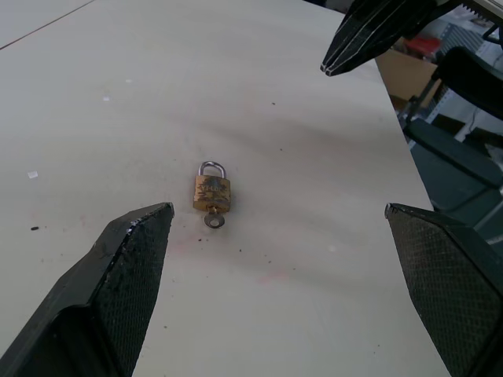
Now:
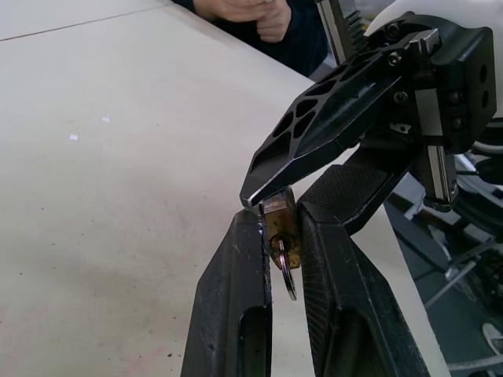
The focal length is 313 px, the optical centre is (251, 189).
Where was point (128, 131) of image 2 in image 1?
[148, 87]
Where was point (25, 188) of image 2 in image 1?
[79, 140]
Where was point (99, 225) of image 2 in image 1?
[137, 160]
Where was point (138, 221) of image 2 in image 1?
[167, 155]
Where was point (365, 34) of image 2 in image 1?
out of view
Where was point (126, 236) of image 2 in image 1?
[159, 166]
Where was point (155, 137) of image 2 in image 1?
[171, 88]
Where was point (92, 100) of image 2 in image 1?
[114, 66]
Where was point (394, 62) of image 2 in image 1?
moved
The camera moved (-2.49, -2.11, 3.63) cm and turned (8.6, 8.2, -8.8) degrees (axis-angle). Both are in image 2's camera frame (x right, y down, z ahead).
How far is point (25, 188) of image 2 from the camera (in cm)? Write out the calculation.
In image 1: (79, 140)
Lens distortion: small
Without the rotation = (79, 140) rotated by (-8.6, -8.2, 8.8) degrees = (27, 154)
Disparity in y = 154 - 188 = -34 px
Pixels from centre = 154 - 189 = -35 px
Depth = (focal length × move down - pixels from centre × move ahead) / disparity = (313 × (-2.11) - (-35) × 3.63) / (-34) = (-660.43 - (-127.05)) / (-34) = -533.38 / (-34) = 15.7 cm
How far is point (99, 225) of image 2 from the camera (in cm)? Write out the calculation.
In image 1: (137, 160)
Lens distortion: small
Without the rotation = (137, 160) rotated by (-8.6, -8.2, 8.8) degrees = (87, 185)
Disparity in y = 185 - 225 = -40 px
Pixels from centre = 185 - 189 = -4 px
Depth = (focal length × move down - pixels from centre × move ahead) / disparity = (313 × (-2.11) - (-4) × 3.63) / (-40) = (-660.43 - (-14.52)) / (-40) = -645.91 / (-40) = 16.1 cm
